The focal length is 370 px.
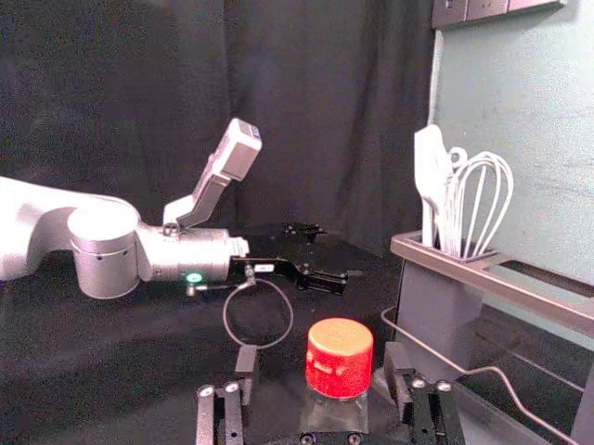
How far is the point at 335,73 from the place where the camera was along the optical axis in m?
0.812

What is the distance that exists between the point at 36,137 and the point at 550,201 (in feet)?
3.201

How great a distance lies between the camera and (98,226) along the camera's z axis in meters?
0.335

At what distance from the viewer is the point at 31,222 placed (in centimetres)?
33.4

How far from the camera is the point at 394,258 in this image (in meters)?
0.968

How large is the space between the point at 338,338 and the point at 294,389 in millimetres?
240

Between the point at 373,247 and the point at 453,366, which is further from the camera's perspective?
the point at 373,247

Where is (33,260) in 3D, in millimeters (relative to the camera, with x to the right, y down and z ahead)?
(-249, 35, 344)

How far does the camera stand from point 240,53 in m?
0.730

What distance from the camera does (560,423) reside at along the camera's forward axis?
0.336 meters

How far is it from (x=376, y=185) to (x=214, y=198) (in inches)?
25.92

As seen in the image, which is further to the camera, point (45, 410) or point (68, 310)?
point (68, 310)

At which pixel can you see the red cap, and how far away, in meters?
[340,356], 0.148 meters

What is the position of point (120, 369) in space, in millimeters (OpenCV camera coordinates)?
(-189, 157, 388)

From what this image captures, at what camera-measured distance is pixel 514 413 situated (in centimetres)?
34.6

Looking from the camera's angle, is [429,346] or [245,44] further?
[245,44]

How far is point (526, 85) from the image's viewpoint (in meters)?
0.716

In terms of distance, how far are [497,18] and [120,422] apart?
2.970 feet
